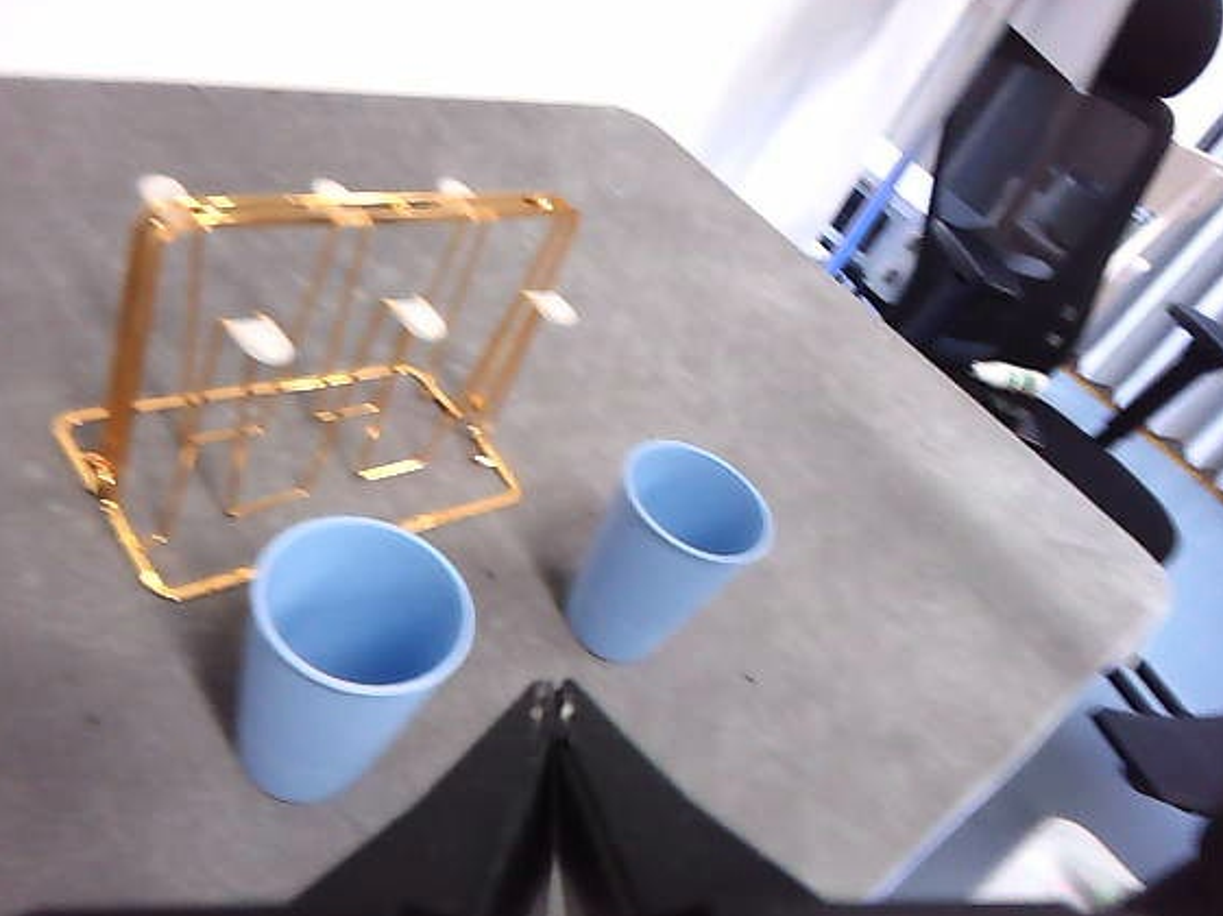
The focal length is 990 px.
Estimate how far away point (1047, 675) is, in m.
0.697
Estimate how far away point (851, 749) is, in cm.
57.2
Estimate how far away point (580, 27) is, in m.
1.041
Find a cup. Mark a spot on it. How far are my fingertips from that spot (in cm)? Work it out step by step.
Where the fingertips would meet: at (551, 714), depth ≈ 13.3 cm
Cup: at (358, 627), depth ≈ 42.5 cm
Ahead = object depth - fingertip depth = 42.5 - 13.3 = 29.2 cm
Right of the fingertips ≈ -8.3 cm
Down from the fingertips ≈ 2.2 cm
Straight-line distance = √(ahead² + right² + down²) = √(29.2² + (-8.3)² + 2.2²) = 30.4 cm
